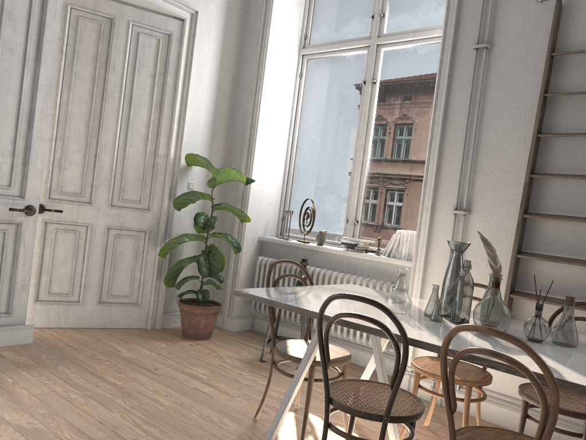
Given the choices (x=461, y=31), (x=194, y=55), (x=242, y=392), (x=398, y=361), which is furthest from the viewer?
(x=194, y=55)

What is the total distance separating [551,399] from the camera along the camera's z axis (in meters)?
1.51

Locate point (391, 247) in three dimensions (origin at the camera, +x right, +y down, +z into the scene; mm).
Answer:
(819, 189, 4210)

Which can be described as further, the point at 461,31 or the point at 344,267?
the point at 344,267

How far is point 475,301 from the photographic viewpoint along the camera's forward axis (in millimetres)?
3472

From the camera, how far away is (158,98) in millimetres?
4537

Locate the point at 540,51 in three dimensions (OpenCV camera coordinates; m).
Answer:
(1.61, -1.12, 3.31)

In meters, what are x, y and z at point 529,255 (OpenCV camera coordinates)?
(1.49, 0.19, 3.20)

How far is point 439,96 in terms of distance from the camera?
373 cm

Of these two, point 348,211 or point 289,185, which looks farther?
point 289,185

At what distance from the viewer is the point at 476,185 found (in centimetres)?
352

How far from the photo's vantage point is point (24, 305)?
12.4 feet

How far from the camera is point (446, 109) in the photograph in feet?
12.1

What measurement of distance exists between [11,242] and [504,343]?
3339 millimetres

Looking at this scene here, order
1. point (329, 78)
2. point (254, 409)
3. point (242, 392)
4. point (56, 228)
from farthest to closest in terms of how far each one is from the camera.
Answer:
point (329, 78) > point (56, 228) > point (242, 392) > point (254, 409)

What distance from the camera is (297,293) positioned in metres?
2.71

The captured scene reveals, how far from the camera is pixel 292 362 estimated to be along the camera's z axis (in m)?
4.14

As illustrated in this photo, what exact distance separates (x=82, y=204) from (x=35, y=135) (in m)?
0.76

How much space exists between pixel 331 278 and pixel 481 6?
7.72 ft

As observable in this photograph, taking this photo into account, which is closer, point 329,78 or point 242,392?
point 242,392

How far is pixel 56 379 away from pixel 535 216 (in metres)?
3.15

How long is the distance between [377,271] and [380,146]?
1148mm

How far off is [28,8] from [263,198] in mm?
2503
